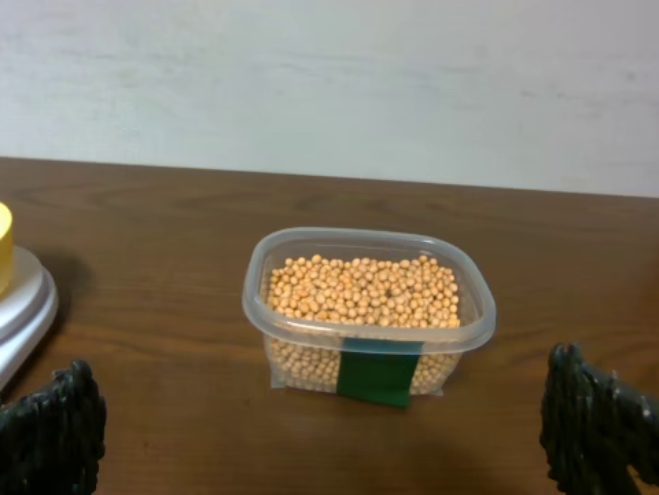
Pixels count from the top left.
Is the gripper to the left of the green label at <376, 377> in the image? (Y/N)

Y

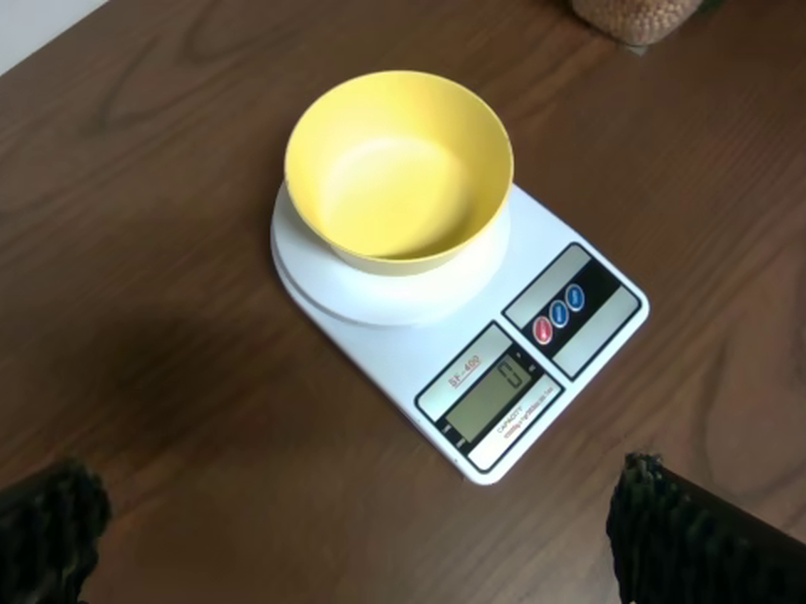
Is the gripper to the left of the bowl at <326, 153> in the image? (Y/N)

N

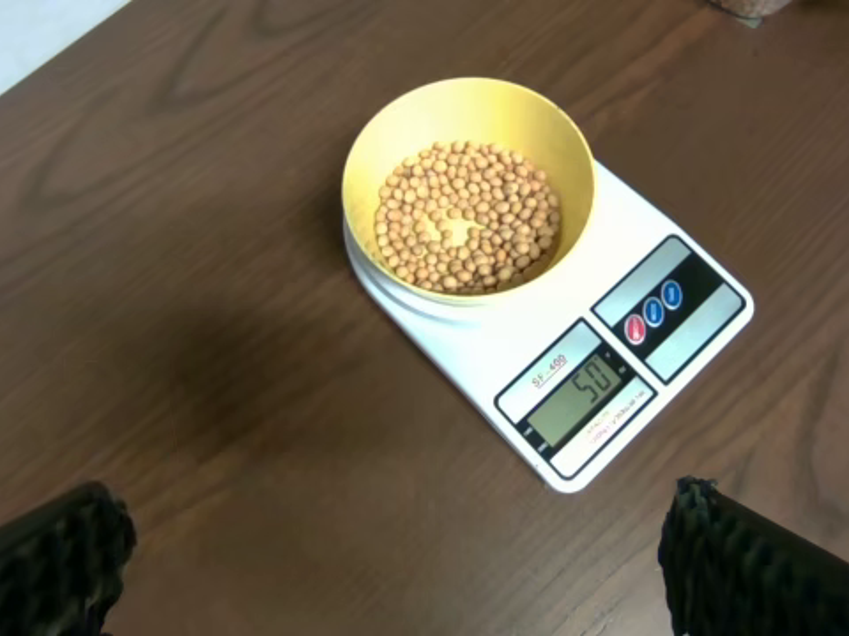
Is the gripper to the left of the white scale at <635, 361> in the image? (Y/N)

Y

